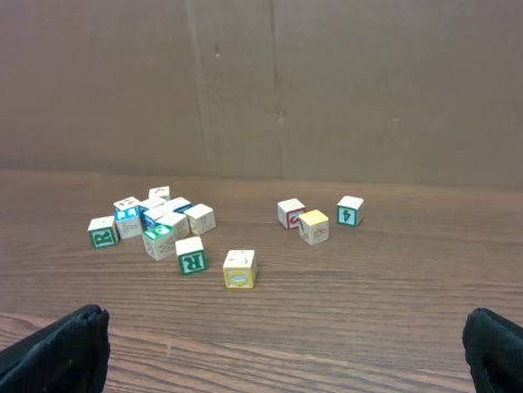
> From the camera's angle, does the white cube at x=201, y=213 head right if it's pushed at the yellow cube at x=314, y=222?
yes
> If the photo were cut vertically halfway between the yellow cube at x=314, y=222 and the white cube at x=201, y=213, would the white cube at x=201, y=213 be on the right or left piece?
left
